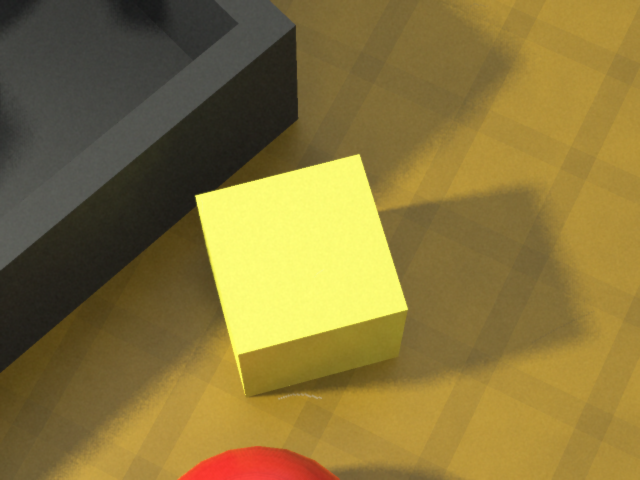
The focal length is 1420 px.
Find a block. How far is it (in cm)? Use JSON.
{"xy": [303, 274], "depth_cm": 46.9}
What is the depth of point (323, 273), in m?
0.469
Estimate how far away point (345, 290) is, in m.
0.467
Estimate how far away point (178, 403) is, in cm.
51.3
